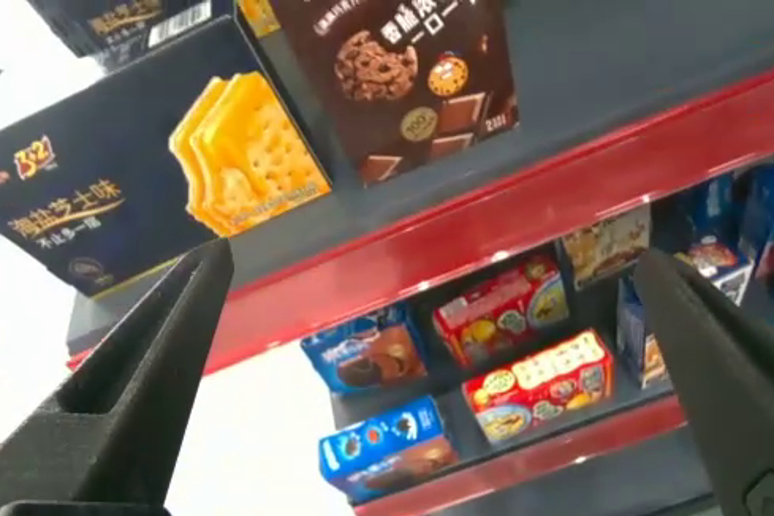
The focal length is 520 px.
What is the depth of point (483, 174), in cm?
25.8
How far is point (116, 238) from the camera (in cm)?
27.6
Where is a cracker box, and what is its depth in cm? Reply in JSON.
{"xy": [404, 60], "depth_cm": 22.6}
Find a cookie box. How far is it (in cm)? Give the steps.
Pixel: (387, 451)
Endpoints: (323, 477), (444, 430)
Size in the image = √((444 - 323)² + (477 - 430)²) = 130 px
Actual size ≈ 13.2 cm
Distance = focal length × actual size / size in the image = 520 × 13.2 / 130 = 52.8 cm
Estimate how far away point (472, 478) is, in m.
0.573
